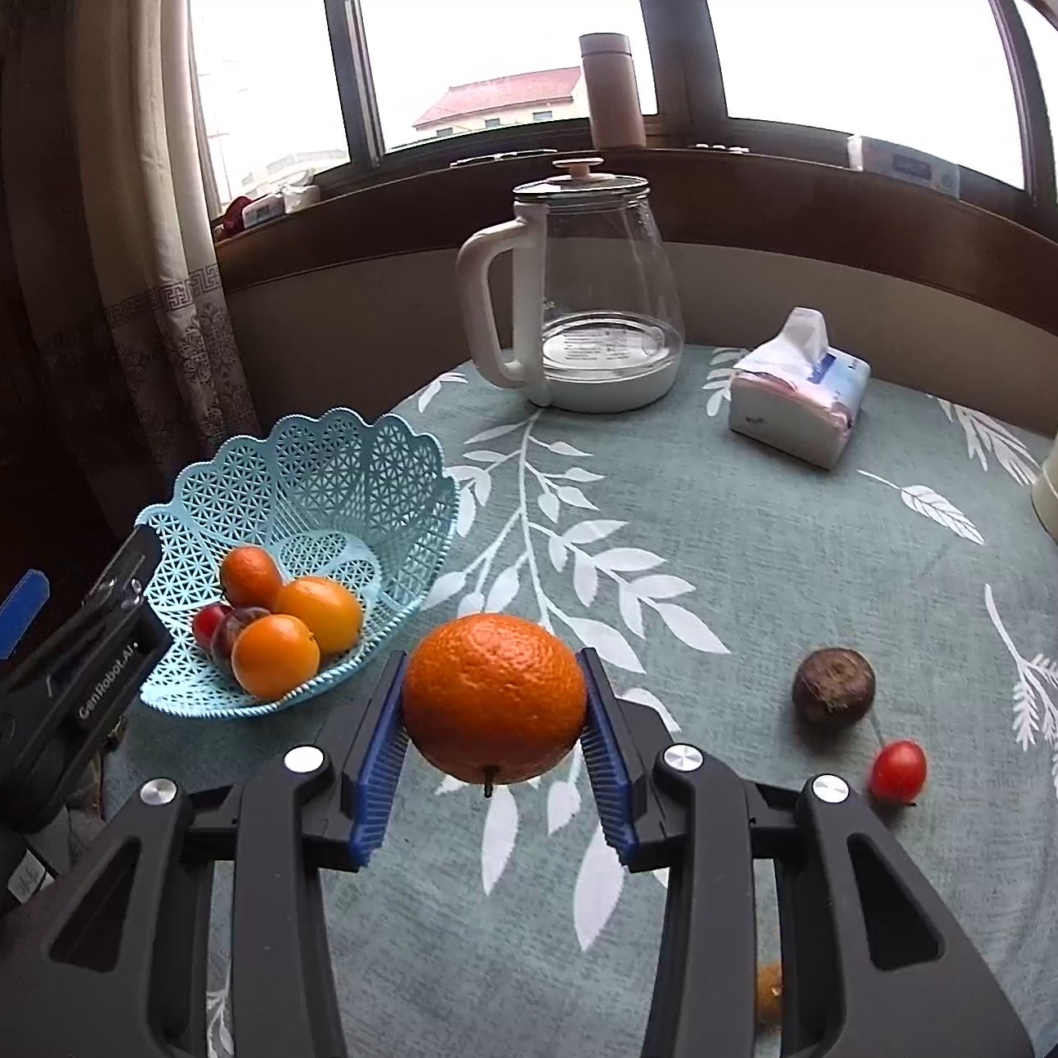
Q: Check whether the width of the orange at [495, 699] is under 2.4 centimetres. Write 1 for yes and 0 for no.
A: 0
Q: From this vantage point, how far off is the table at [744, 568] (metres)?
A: Approximately 0.249 metres.
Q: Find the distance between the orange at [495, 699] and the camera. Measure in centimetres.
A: I'd estimate 9.1 centimetres.
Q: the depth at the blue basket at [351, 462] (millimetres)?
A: The blue basket at [351, 462] sits about 318 millimetres away.
